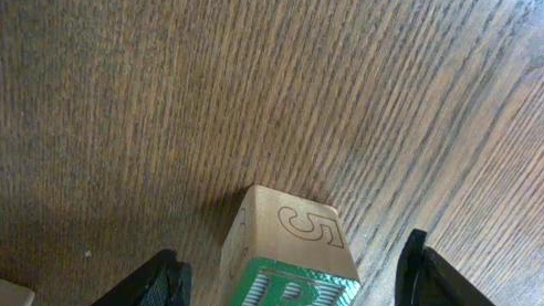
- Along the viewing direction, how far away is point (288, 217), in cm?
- That's 10.5 cm.
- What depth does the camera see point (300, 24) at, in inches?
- Estimated at 3.6 in.
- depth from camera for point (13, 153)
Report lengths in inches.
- 4.2 in.
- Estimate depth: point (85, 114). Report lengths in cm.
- Point (85, 114) sits about 10.1 cm away.
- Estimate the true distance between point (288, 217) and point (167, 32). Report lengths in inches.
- They're about 2.4 in apart.
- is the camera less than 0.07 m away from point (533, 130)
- No
